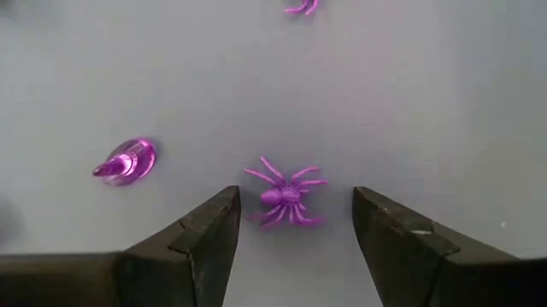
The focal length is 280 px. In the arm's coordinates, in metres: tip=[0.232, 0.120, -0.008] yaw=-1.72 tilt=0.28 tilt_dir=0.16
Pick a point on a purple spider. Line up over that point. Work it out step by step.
Purple spider: at (284, 195)
Spot straight below the gripper: (298, 199)
Offset right in the picture ≈ -0.005 m
Offset up in the picture ≈ 0.002 m
Picture right, in the arm's axes = (cos(yaw), sin(yaw)) = (cos(-1.72), sin(-1.72)) = (-0.149, -0.989)
Picture up, in the arm's axes = (-sin(yaw), cos(yaw)) = (0.989, -0.149)
Move = offset right · picture right + offset up · picture up = -0.005 · (-0.149, -0.989) + 0.002 · (0.989, -0.149) = (0.003, 0.005) m
Target = tip + move = (0.232, 0.120) + (0.003, 0.005) = (0.235, 0.125) m
Distance to move = √(0.003² + 0.005²) = 0.006 m
Lined up already (within 0.02 m)? 0.006 < 0.02, so yes
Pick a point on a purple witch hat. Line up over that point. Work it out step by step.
Purple witch hat: at (125, 160)
Spot straight below the gripper: (298, 199)
Offset right in the picture ≈ -0.063 m
Offset up in the picture ≈ 0.016 m
Picture right, in the arm's axes = (cos(yaw), sin(yaw)) = (cos(-1.72), sin(-1.72)) = (-0.149, -0.989)
Picture up, in the arm's axes = (-sin(yaw), cos(yaw)) = (0.989, -0.149)
Move = offset right · picture right + offset up · picture up = -0.063 · (-0.149, -0.989) + 0.016 · (0.989, -0.149) = (0.025, 0.060) m
Target = tip + move = (0.232, 0.120) + (0.025, 0.060) = (0.257, 0.180) m
Distance to move = √(0.025² + 0.060²) = 0.065 m
Lined up already (within 0.02 m)? 0.065 ≥ 0.02, so no
